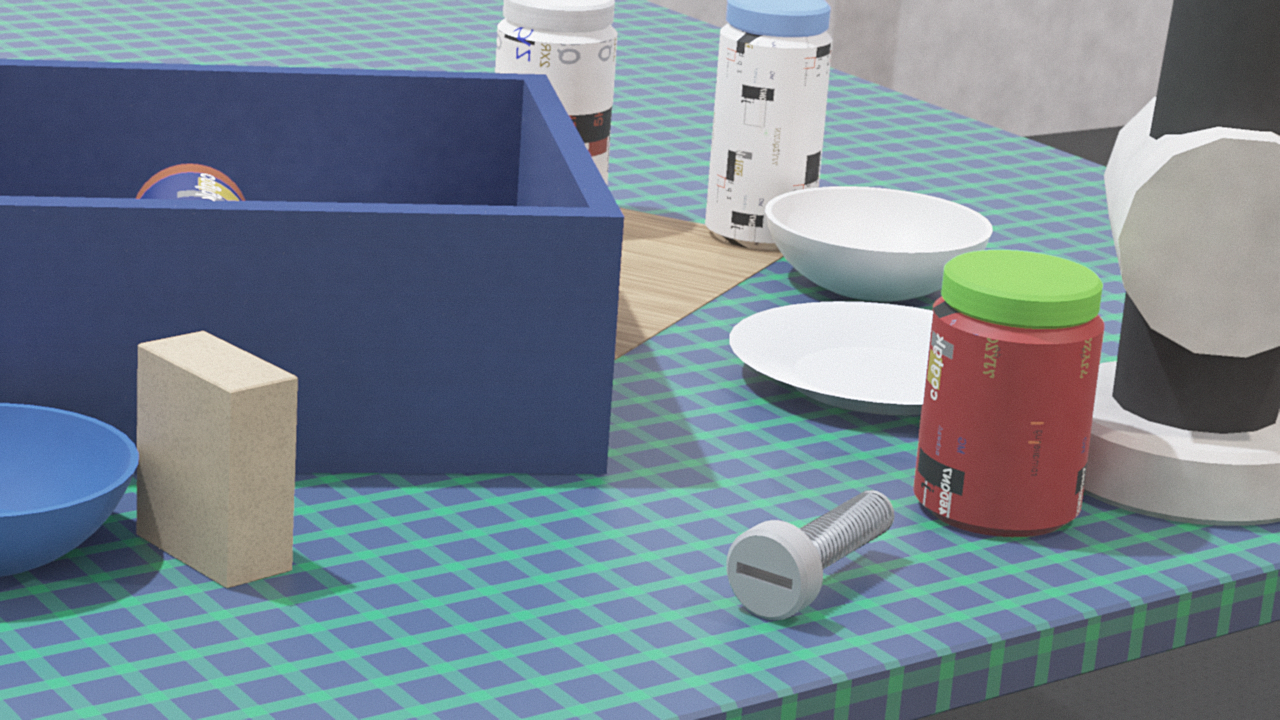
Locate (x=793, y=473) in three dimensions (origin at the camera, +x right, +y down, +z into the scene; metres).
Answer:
(0.070, 0.052, 1.255)

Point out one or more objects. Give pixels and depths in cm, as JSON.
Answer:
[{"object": "jar", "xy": [1009, 393], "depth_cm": 117.3}, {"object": "bowl", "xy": [875, 230], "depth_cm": 157.5}]

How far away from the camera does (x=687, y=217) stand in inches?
64.49

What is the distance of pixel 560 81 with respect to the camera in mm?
1533

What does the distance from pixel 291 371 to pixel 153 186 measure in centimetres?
16.7

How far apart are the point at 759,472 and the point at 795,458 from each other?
27 millimetres

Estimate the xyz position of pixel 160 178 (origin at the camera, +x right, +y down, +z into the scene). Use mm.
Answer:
(-229, -87, 1318)

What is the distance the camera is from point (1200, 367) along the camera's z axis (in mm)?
1232

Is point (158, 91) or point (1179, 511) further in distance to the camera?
point (158, 91)

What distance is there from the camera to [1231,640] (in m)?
2.77

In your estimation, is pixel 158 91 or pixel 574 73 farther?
pixel 574 73

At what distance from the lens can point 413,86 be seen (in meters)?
1.42

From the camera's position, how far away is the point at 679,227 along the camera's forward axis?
63.51 inches

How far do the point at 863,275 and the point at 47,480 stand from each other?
1.640ft

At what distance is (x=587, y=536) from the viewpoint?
1.17 m

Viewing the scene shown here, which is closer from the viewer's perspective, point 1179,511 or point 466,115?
point 1179,511

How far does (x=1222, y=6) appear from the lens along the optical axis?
118.6cm

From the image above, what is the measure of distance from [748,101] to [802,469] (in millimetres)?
350
